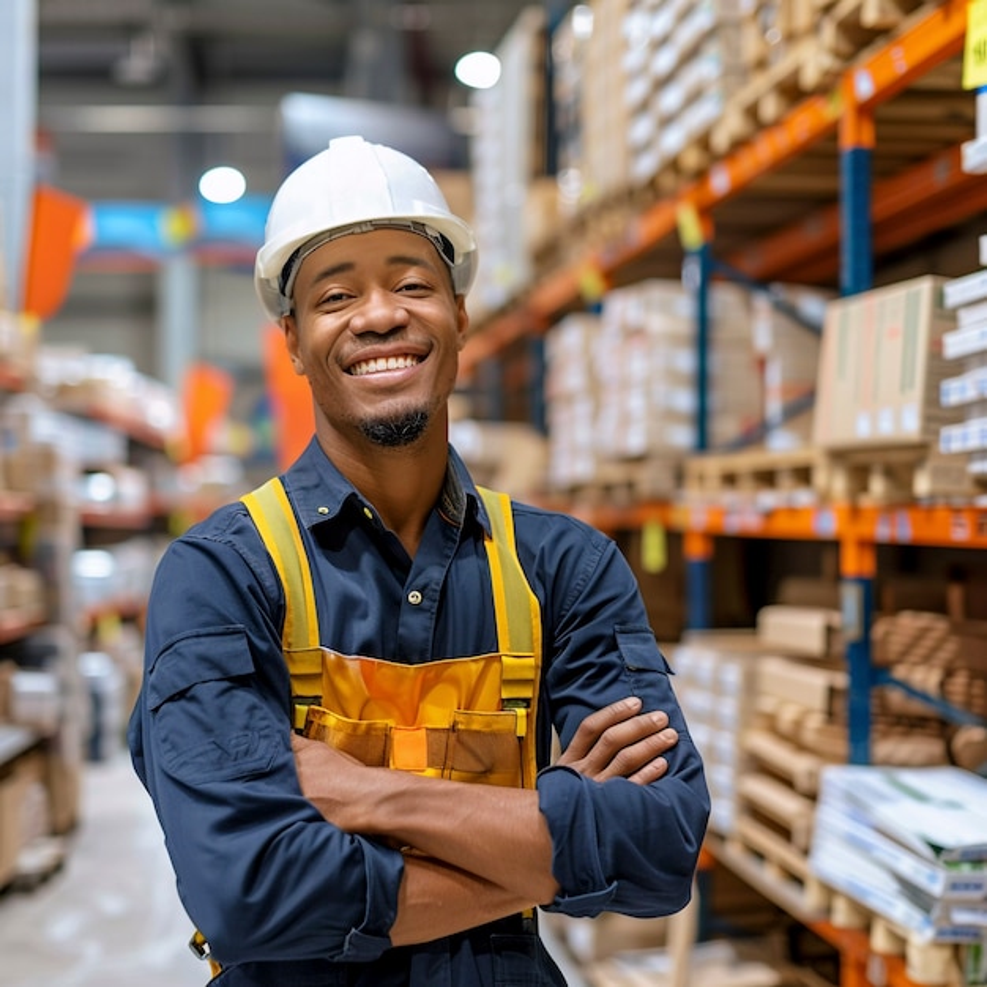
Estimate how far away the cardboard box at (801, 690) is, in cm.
407.0
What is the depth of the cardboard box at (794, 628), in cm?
421.3
